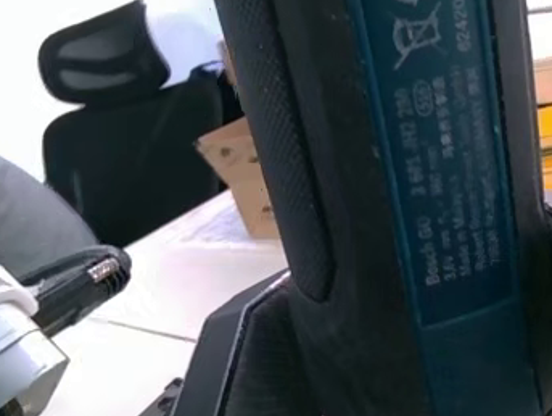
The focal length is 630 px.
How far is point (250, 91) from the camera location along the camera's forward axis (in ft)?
0.229

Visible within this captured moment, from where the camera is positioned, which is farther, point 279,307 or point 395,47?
point 279,307

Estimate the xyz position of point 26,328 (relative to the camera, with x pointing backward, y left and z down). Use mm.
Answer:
(-130, 49, 24)

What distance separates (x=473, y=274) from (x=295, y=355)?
30mm

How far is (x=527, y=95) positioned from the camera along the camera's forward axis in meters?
0.067

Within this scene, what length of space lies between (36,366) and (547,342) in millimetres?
97

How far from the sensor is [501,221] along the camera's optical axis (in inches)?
2.71

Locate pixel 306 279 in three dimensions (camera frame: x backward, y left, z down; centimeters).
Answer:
(-7.5, -0.4, 0.9)

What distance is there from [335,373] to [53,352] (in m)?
0.074

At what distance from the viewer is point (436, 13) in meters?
0.062

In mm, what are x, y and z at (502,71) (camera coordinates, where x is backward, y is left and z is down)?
(-65, -24, -15)

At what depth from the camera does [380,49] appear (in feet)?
0.203

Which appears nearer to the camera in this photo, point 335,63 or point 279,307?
point 335,63

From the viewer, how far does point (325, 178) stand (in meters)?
0.067

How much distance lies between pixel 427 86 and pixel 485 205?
1.5cm

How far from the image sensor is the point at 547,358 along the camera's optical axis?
78 millimetres

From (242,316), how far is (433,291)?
0.087ft

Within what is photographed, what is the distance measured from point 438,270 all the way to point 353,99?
2.1 centimetres

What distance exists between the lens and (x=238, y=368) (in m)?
0.075

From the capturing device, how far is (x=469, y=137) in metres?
0.065
